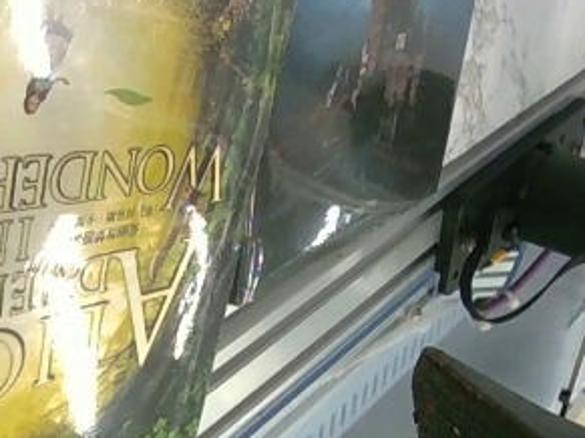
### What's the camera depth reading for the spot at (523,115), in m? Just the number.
0.53

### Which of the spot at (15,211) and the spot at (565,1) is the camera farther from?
spot at (565,1)

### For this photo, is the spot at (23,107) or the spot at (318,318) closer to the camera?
spot at (23,107)

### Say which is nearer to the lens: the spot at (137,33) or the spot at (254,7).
spot at (137,33)

